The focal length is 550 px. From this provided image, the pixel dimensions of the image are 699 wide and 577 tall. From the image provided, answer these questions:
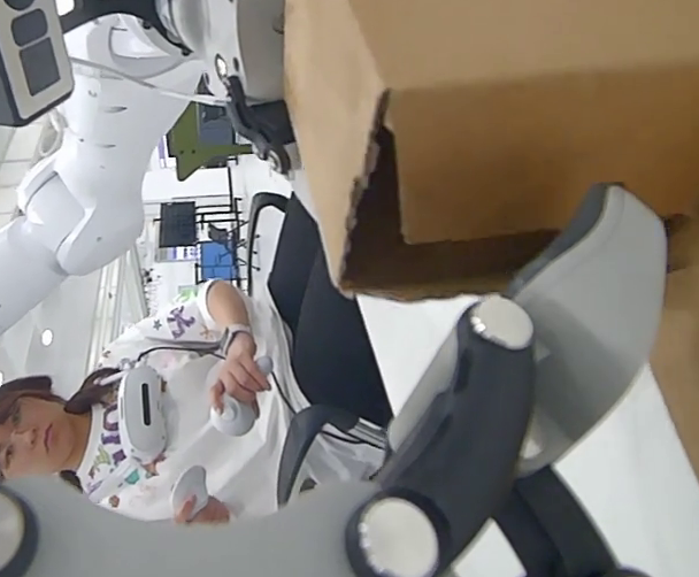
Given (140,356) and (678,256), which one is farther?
(140,356)

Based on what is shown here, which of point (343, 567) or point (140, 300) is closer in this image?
point (343, 567)

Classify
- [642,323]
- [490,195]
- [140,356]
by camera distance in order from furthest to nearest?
[140,356], [490,195], [642,323]

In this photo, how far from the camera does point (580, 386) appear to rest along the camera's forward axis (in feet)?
0.285

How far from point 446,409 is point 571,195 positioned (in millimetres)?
67

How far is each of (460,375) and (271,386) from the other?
89.1 centimetres

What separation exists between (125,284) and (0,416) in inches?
184.84

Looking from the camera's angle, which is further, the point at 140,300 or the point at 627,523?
the point at 140,300

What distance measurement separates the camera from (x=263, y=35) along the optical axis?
0.169m

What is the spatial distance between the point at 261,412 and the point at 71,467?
375 millimetres

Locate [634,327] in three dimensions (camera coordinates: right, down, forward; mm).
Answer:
(39, 5, 87)

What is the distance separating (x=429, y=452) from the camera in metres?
0.075

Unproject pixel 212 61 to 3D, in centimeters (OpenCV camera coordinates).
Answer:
(-5.1, -8.7, 19.6)

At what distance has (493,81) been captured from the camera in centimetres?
9.7

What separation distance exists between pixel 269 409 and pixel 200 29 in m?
0.818

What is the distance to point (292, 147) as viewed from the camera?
192 mm

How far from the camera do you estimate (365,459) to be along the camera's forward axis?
0.945m

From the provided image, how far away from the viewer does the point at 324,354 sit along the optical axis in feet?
2.746

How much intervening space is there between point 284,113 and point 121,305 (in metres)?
5.429

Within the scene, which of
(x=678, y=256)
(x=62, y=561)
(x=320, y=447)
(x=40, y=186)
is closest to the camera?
(x=62, y=561)

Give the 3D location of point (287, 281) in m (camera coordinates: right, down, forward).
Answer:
(-0.105, -0.015, 0.982)

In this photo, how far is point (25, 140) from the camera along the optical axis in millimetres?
5300

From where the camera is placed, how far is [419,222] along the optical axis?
121 mm
